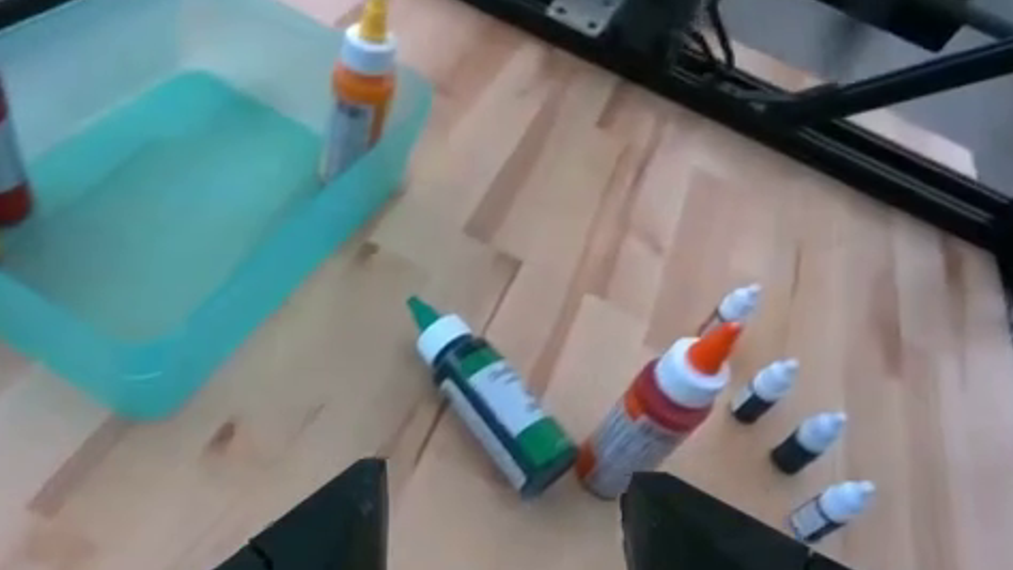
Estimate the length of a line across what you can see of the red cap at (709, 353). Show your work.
Actual size: about 2.4 cm
Opposite edges: (694, 369), (738, 325)
Size in pixels = sqrt((738 - 694)^2 + (369 - 325)^2) = 62 px
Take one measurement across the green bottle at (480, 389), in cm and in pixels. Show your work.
Actual size: about 3.3 cm
Opposite edges: (456, 410), (509, 367)
Size in pixels = sqrt((509 - 456)^2 + (410 - 367)^2) = 68 px
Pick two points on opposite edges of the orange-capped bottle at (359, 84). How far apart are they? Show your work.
Actual size: about 3.3 cm
Opposite edges: (331, 81), (393, 89)
Size in pixels = sqrt((393 - 331)^2 + (89 - 81)^2) = 63 px
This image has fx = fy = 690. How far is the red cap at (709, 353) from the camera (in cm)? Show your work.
Depth = focal length * actual size / size in pixels = 690 * 2.4 / 62 = 26.7 cm
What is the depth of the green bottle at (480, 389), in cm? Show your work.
Depth = focal length * actual size / size in pixels = 690 * 3.3 / 68 = 33.5 cm
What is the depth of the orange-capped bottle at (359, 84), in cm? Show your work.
Depth = focal length * actual size / size in pixels = 690 * 3.3 / 63 = 36.1 cm
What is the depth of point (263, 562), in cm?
7.1
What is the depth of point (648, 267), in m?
0.461
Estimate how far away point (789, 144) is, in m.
0.597
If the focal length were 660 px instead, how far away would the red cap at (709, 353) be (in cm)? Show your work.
Depth = focal length * actual size / size in pixels = 660 * 2.4 / 62 = 25.5 cm
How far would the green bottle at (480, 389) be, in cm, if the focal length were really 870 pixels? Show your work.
Depth = focal length * actual size / size in pixels = 870 * 3.3 / 68 = 42.2 cm
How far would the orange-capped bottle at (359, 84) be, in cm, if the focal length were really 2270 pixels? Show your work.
Depth = focal length * actual size / size in pixels = 2270 * 3.3 / 63 = 118.9 cm
